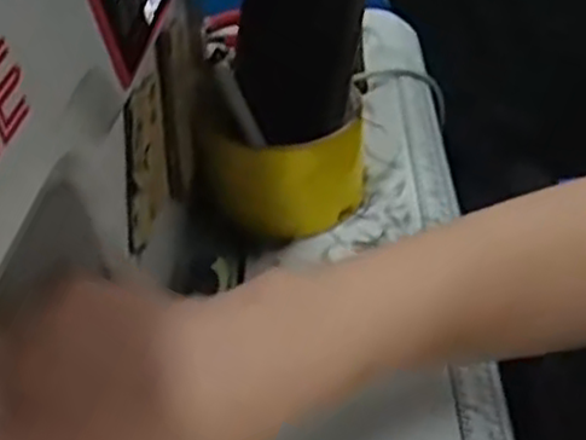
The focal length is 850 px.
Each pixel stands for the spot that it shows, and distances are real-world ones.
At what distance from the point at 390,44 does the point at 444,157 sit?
0.124m

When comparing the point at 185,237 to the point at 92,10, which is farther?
the point at 185,237

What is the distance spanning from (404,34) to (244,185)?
26.4 cm

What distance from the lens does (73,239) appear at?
0.305 meters

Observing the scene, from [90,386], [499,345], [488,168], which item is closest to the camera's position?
[90,386]

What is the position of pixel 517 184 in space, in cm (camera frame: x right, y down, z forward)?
(26.9, -4.3, 102.8)

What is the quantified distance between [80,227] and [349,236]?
0.567ft

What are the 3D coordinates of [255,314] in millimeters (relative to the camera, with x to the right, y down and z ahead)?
(-12, 30, 265)

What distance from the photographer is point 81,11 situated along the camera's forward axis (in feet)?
0.850

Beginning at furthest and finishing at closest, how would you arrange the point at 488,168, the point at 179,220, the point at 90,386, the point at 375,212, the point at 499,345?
the point at 488,168, the point at 375,212, the point at 179,220, the point at 499,345, the point at 90,386

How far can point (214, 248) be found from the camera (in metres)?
0.438

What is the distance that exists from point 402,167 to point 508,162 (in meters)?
0.573

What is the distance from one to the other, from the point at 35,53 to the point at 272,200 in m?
0.201

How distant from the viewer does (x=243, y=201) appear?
0.433 metres

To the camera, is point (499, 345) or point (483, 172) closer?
point (499, 345)

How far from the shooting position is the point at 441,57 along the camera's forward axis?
1043 mm

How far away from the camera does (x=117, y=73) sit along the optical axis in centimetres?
28.7

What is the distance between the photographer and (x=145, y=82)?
0.352 m

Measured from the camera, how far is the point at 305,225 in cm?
44.1

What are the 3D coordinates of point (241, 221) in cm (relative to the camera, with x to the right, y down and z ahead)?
(-2.7, 0.1, 44.0)

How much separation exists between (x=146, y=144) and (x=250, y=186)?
0.307ft

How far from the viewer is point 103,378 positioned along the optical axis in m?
0.253

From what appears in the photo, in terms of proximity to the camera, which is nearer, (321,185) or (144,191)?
(144,191)
